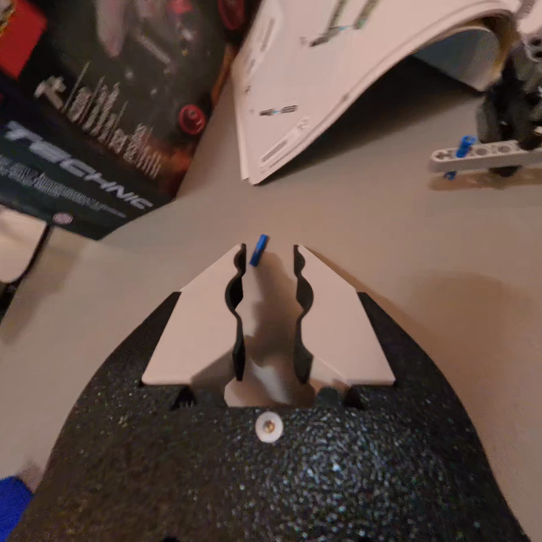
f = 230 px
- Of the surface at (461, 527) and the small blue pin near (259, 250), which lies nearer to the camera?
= surface at (461, 527)
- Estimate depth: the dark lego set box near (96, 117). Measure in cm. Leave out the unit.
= 13
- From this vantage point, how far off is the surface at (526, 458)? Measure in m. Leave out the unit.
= 0.10
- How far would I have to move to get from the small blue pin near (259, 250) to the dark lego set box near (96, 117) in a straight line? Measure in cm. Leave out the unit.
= 12
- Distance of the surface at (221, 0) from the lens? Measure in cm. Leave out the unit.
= 17
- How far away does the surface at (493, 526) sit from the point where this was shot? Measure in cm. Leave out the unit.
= 4
